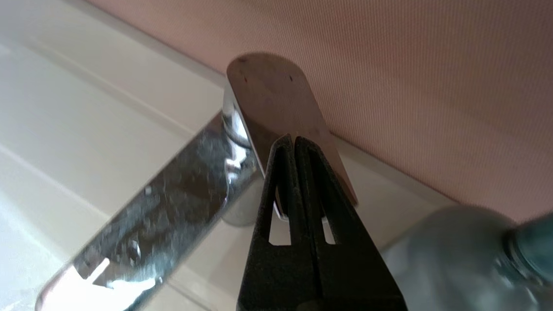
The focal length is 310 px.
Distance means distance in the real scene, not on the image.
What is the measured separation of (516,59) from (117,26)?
310 millimetres

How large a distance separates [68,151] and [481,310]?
0.344 metres

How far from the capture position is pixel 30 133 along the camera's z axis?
0.979 ft

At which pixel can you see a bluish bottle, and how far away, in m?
[471,261], 0.145 m

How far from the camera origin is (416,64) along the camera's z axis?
181mm

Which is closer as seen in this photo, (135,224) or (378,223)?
(135,224)

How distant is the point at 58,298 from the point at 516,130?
248mm

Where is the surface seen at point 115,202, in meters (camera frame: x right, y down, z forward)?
(-0.146, 0.043, 0.275)

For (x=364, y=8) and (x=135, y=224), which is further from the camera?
(x=364, y=8)

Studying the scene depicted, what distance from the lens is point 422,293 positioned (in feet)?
0.522

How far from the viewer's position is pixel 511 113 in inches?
6.77

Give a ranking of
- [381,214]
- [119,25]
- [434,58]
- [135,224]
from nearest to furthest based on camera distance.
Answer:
[135,224], [434,58], [381,214], [119,25]

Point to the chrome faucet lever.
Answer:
(276, 100)

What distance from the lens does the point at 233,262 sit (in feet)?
0.786

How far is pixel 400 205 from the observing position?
0.798ft

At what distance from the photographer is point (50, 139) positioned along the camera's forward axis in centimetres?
29.8

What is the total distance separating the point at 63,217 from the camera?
0.941 feet

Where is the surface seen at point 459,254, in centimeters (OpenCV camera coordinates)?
(8.9, 4.8, 14.9)

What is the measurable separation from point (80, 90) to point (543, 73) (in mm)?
399
